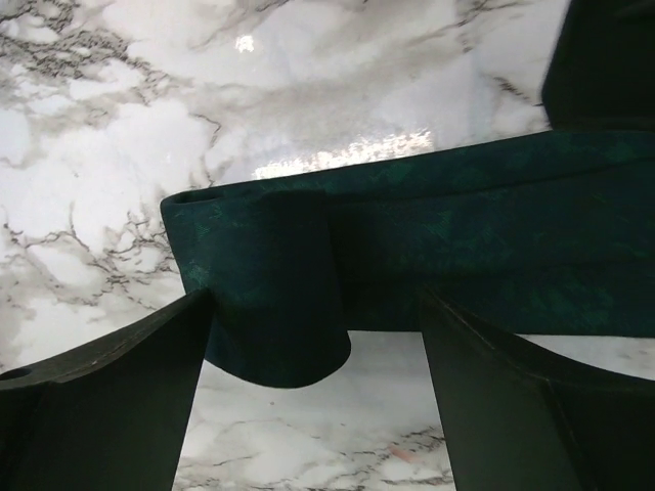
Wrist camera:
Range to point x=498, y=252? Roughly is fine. About 6 inches
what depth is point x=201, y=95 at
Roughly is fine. About 7 inches
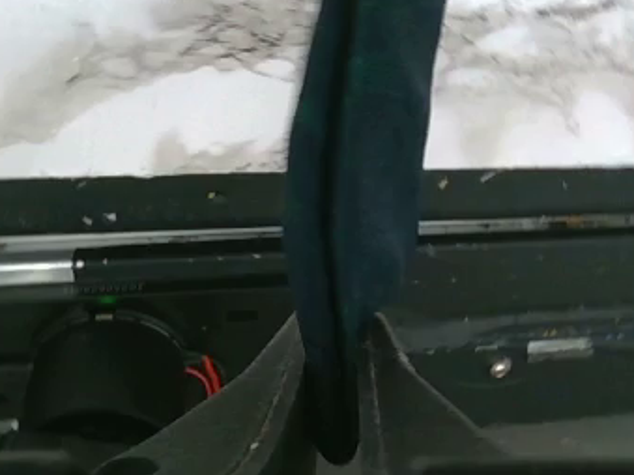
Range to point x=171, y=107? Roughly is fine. About 11 inches
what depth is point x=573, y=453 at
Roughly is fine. About 17 inches
